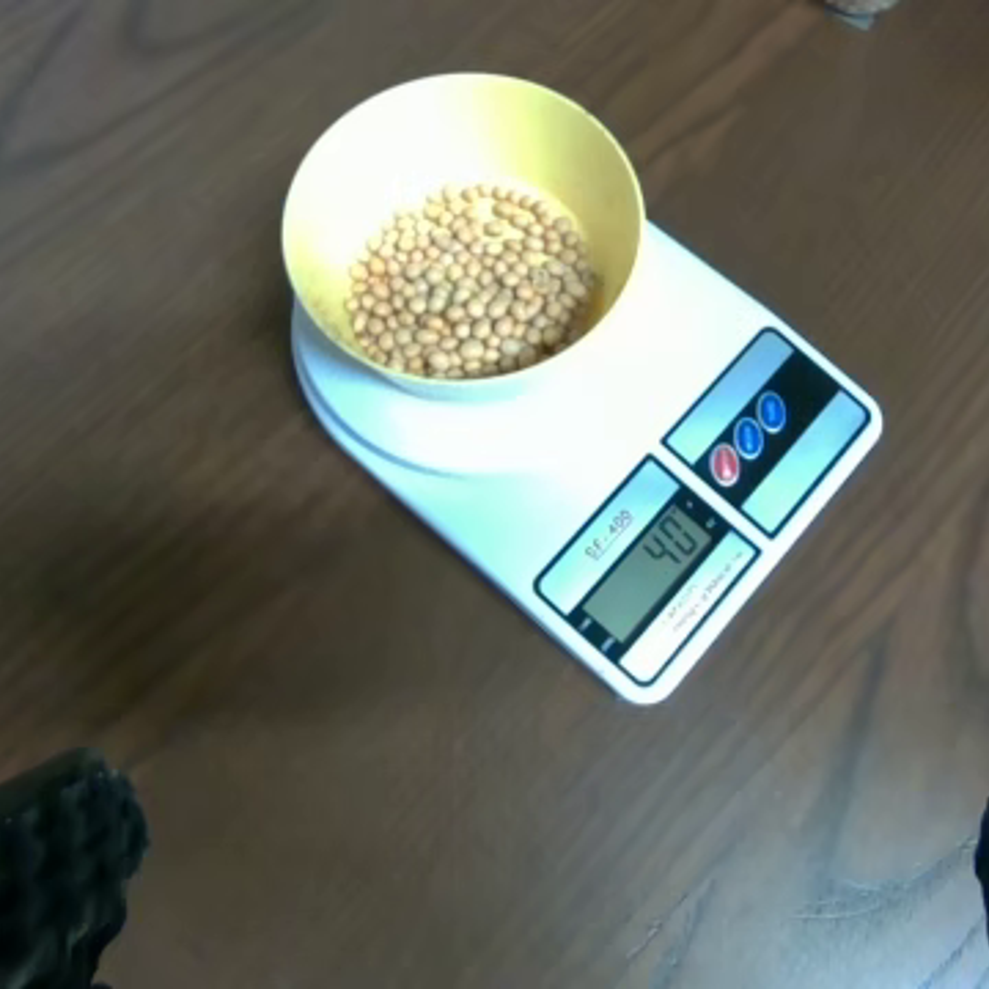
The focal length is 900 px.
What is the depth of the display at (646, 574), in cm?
33.5
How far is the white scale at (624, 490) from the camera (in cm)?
36.0
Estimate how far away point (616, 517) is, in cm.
32.6
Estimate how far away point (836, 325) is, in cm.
37.8
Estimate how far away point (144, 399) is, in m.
0.362
